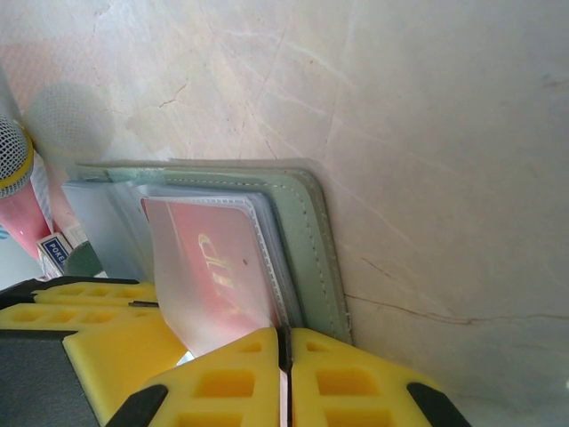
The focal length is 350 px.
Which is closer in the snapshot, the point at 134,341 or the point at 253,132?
the point at 253,132

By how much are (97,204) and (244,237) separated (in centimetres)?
10.6

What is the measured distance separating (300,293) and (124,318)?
0.224ft

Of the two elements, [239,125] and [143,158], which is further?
[143,158]

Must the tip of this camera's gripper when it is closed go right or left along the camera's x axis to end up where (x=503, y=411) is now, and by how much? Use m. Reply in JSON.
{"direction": "right", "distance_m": 0.040}

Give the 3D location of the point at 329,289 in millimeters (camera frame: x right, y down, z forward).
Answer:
(11, 17, 79)

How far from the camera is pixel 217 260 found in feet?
0.305

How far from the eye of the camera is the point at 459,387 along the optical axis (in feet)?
0.229

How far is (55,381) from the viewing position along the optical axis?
10.5cm

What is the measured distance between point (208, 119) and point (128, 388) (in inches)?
3.48

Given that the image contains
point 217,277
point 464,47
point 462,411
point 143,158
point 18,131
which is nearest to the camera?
point 464,47

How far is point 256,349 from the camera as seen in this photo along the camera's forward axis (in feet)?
0.258

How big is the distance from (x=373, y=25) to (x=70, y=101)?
136mm

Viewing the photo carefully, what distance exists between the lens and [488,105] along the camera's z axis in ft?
0.146

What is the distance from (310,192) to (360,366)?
0.036m

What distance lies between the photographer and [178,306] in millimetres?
117

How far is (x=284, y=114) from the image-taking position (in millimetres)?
68

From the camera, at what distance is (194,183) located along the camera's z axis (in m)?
0.100

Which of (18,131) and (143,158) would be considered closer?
(143,158)

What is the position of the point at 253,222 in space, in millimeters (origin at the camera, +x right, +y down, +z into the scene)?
(-6, 2, 79)

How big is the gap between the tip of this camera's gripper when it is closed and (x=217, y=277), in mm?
26

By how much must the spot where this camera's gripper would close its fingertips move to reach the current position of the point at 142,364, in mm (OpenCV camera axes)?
(-47, 15, 22)

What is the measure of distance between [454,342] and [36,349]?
0.113 meters

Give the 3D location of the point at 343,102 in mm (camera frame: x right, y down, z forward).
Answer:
(11, -19, 58)

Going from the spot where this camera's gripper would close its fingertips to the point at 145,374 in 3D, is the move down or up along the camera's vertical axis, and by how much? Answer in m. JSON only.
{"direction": "down", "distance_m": 0.018}

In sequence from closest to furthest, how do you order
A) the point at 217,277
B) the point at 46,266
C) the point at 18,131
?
the point at 217,277 → the point at 18,131 → the point at 46,266

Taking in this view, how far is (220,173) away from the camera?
89 mm
